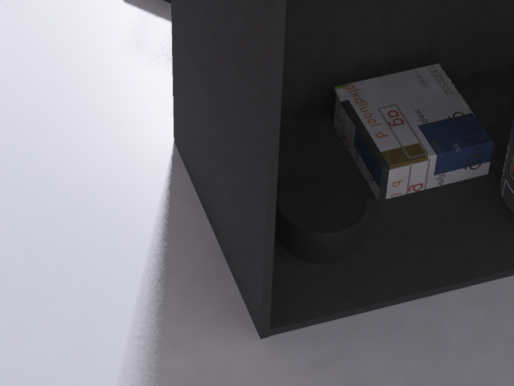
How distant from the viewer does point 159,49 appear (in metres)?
0.962

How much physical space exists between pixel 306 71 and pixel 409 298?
16.8 centimetres

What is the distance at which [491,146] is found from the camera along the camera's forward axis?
2.824ft

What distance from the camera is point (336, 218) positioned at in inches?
32.01

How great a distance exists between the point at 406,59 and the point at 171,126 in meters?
0.155

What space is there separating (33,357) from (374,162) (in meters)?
0.228

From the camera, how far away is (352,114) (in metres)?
0.872

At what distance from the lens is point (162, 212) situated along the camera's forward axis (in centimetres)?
85.5

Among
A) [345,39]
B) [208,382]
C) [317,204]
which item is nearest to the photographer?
[208,382]

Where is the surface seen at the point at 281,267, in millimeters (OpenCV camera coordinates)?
(14, 42, 820)

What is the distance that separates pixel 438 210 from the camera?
85.5cm

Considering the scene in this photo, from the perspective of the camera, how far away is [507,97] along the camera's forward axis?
3.047ft

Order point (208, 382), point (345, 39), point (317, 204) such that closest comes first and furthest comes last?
point (208, 382) < point (317, 204) < point (345, 39)

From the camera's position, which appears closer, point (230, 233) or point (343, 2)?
point (230, 233)

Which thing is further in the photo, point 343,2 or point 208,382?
point 343,2

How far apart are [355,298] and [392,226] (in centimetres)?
6.1

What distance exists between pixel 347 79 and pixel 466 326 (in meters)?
0.192

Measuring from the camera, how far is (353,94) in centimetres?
88.5

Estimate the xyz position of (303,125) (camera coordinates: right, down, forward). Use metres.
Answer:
(0.029, -0.042, 0.905)

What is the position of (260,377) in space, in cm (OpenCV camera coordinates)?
(0.2, 9.8, 77.1)

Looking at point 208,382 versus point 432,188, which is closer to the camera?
point 208,382

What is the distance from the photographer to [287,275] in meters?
0.816

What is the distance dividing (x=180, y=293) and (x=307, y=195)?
92 millimetres
